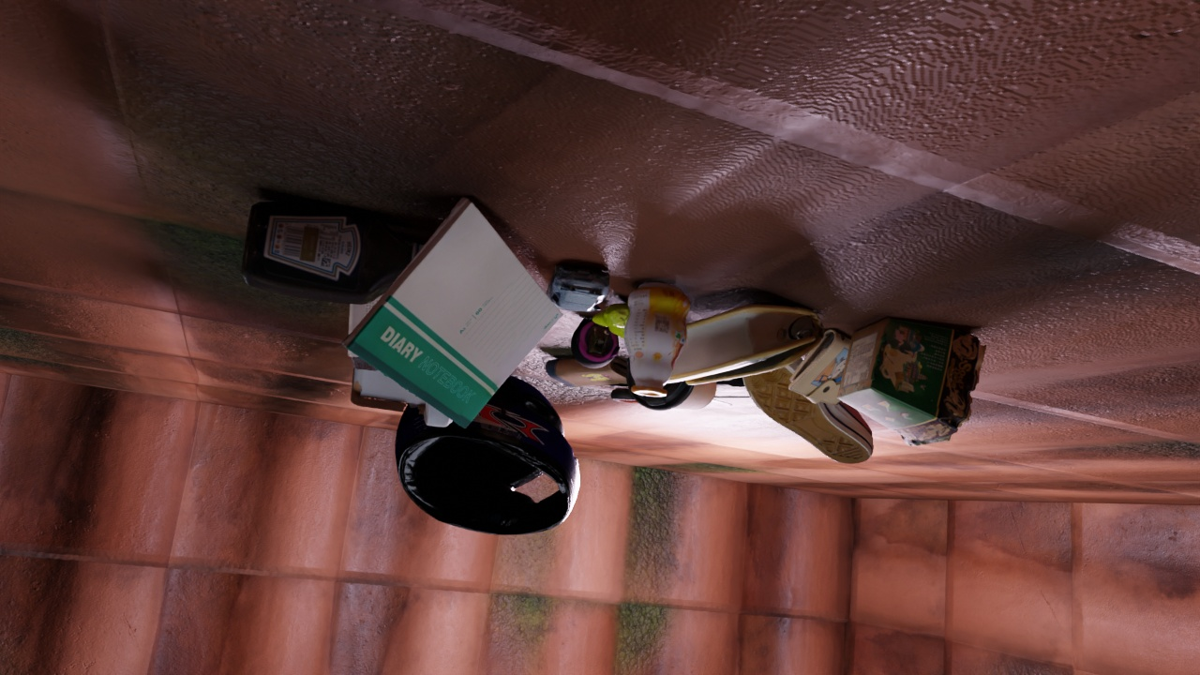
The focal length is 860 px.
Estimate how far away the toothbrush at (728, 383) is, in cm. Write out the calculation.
Opposite edges: (625, 383), (744, 382)
Physical size parallel to the image plane ≈ 17.9 cm
Size in pixels = √((744 − 625)² + (383 − 382)²) = 119 px
Distance from the camera = focal length × physical size / size in pixels = 860 × 17.9 / 119 = 129.4 cm
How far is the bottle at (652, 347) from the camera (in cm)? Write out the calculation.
Opposite edges: (660, 282), (647, 397)
Physical size parallel to the image plane ≈ 11.4 cm
Size in pixels = √((660 − 647)² + (397 − 282)²) = 116 px
Distance from the camera = focal length × physical size / size in pixels = 860 × 11.4 / 116 = 84.5 cm
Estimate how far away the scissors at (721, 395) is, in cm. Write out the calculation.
Opposite edges: (610, 397), (749, 397)
Physical size parallel to the image plane ≈ 20.5 cm
Size in pixels = 749 − 610 = 139 px
Distance from the camera = focal length × physical size / size in pixels = 860 × 20.5 / 139 = 126.8 cm
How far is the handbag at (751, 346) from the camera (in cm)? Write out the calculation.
Opposite edges: (672, 370), (820, 322)
Physical size parallel to the image plane ≈ 16.8 cm
Size in pixels = √((820 − 672)² + (370 − 322)²) = 156 px
Distance from the camera = focal length × physical size / size in pixels = 860 × 16.8 / 156 = 92.6 cm
